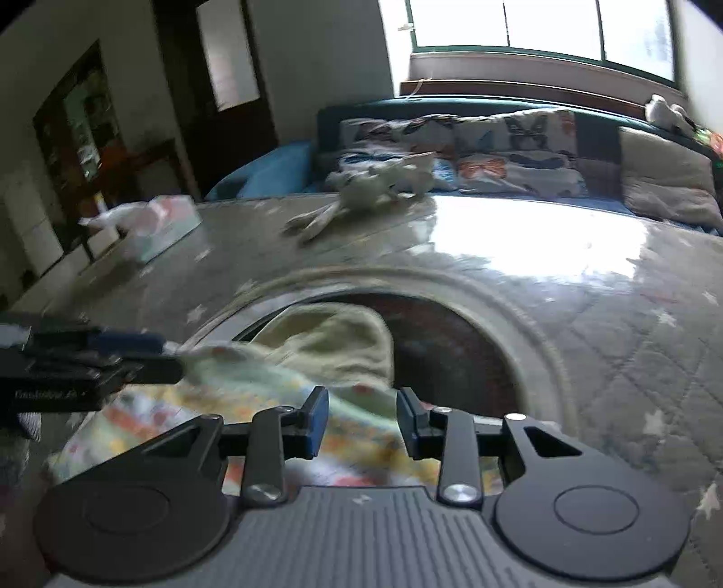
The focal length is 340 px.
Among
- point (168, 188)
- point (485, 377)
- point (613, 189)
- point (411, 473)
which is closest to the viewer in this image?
point (411, 473)

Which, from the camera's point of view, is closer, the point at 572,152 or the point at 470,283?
the point at 470,283

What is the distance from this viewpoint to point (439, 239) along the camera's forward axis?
0.343 m

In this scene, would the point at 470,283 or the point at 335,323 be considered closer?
the point at 335,323

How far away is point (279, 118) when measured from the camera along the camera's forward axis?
1768 mm

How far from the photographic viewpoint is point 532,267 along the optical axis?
0.923 feet

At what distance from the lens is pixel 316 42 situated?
4.593 ft

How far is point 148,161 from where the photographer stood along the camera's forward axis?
1.991 m

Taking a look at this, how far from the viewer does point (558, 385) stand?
18.3 cm

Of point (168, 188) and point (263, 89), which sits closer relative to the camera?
point (263, 89)

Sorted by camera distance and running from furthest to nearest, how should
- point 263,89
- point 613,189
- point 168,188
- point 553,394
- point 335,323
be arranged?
point 168,188 → point 263,89 → point 613,189 → point 335,323 → point 553,394

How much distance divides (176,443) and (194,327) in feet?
0.795

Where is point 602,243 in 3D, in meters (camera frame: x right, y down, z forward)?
(0.268, -0.078, 0.298)

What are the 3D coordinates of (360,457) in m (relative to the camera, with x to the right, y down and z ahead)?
(-0.001, 0.072, 0.157)

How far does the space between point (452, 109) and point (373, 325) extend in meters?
1.559

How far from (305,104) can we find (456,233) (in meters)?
1.785

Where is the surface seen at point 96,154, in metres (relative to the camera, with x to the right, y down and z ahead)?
(-2.891, -1.731, 2.492)

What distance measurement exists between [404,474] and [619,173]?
174.6 cm

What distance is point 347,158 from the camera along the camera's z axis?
147.6 centimetres

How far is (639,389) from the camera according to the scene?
6.37 inches

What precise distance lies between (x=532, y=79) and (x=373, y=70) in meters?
1.065

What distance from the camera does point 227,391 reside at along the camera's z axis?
200 millimetres

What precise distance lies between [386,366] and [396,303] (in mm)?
76
